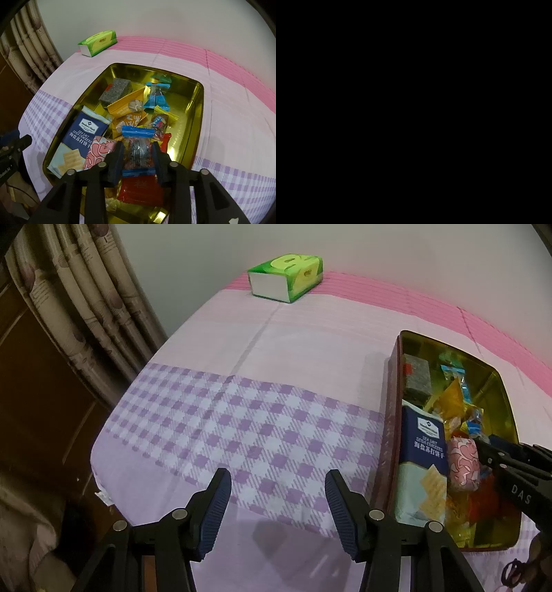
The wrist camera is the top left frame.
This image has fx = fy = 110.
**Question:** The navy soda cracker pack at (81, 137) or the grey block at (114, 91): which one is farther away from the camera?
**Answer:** grey block

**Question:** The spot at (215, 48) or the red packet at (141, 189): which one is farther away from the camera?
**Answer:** spot at (215, 48)

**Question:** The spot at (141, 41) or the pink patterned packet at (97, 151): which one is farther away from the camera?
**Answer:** spot at (141, 41)

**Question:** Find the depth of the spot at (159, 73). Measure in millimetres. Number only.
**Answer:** 170

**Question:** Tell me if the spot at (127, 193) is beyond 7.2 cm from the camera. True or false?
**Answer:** True

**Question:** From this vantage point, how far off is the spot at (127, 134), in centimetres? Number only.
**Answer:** 12.9

